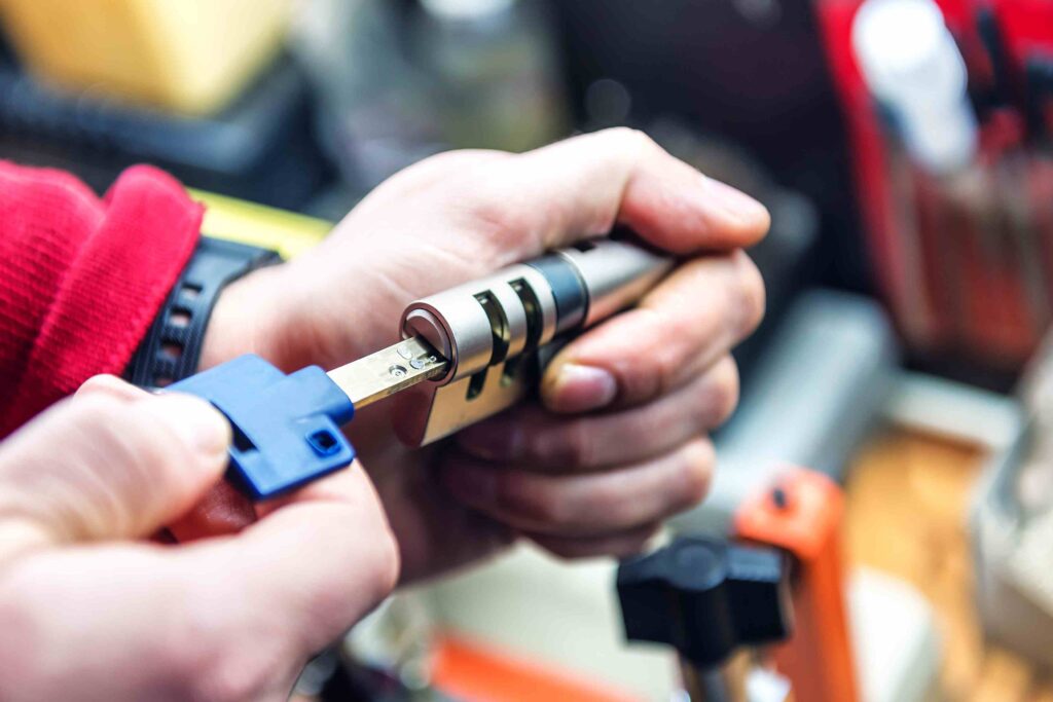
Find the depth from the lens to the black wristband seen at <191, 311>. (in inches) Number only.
16.0
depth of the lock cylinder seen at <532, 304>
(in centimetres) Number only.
37.9
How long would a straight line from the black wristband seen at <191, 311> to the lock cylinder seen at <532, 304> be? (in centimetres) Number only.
8.4
